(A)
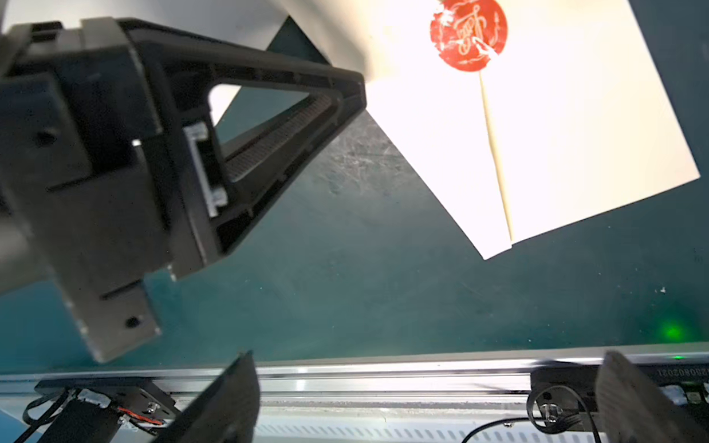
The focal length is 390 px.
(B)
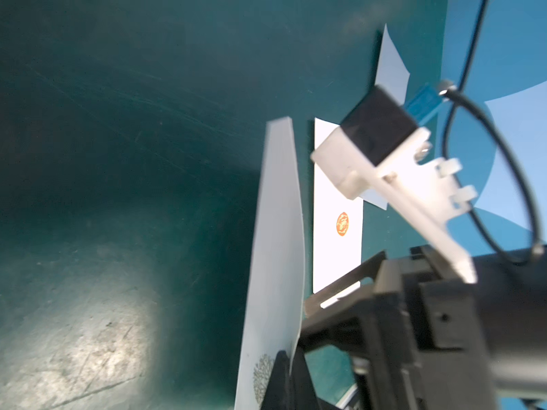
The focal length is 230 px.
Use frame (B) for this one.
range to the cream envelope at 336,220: 28.4 cm
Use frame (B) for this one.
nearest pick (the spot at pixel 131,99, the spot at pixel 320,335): The spot at pixel 320,335
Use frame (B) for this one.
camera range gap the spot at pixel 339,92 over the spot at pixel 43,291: 14.2 cm
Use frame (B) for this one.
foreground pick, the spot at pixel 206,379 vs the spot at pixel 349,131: The spot at pixel 349,131
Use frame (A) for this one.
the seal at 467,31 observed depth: 14.0 cm
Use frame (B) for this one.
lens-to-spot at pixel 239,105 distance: 19.3 cm
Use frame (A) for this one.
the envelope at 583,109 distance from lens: 14.6 cm
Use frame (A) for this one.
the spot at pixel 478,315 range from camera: 25.7 cm
